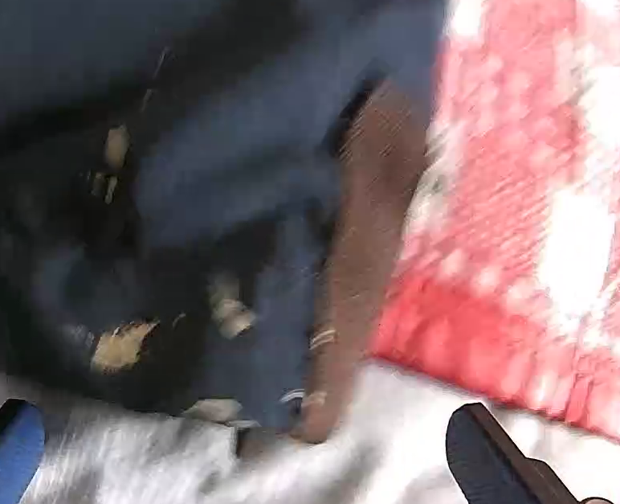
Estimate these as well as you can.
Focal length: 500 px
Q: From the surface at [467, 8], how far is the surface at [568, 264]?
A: 11.4 centimetres
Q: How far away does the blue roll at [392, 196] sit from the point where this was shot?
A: I can't answer that: there isn't a blue roll in the photo.
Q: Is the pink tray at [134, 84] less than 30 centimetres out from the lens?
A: I don't see the pink tray anywhere in the frame.
